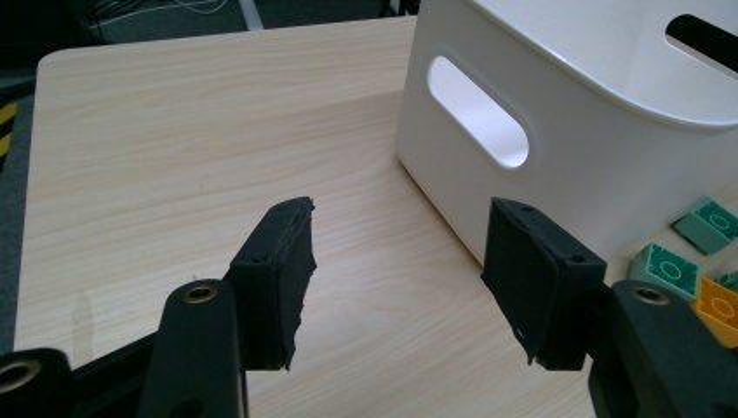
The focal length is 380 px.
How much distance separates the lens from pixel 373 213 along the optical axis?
0.916 ft

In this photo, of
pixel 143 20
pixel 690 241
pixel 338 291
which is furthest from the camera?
pixel 143 20

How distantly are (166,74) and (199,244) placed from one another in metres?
0.205

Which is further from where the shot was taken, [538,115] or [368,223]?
[368,223]

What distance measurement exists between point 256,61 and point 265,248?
0.361 m

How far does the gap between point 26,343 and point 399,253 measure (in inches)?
8.41

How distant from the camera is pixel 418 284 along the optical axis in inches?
9.68

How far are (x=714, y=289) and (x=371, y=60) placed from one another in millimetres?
354

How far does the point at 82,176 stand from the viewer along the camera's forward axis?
0.883 feet

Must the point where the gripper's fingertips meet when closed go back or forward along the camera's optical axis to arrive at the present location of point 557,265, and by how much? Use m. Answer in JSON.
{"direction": "back", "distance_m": 0.040}

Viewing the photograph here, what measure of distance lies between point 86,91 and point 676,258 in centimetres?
48.4

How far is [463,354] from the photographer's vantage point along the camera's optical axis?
22.0 centimetres

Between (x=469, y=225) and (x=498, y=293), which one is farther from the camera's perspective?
(x=469, y=225)

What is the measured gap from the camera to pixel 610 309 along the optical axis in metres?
0.069

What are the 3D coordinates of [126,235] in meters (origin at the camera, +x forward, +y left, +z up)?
(0.243, 0.158, -0.017)

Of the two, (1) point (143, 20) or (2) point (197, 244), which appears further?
(1) point (143, 20)

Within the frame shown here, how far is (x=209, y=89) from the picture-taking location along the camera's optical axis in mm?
349

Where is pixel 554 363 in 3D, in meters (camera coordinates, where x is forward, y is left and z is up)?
(0.077, -0.038, -0.032)

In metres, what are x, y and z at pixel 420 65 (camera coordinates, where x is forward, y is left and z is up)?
(0.238, -0.032, 0.091)

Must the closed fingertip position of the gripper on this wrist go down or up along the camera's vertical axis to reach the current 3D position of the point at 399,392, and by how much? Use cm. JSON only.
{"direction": "down", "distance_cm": 9.1}

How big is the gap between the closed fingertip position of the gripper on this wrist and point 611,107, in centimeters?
9.6

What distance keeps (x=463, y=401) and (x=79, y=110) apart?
1.194ft

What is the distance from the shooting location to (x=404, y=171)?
0.310 m

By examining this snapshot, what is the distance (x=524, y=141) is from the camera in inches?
13.50

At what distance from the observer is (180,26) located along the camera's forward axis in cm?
160.2

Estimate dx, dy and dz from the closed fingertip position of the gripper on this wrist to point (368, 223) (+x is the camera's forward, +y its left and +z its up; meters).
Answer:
(0.159, 0.010, -0.003)

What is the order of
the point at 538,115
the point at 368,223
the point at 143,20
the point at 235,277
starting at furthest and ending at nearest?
the point at 143,20
the point at 368,223
the point at 538,115
the point at 235,277
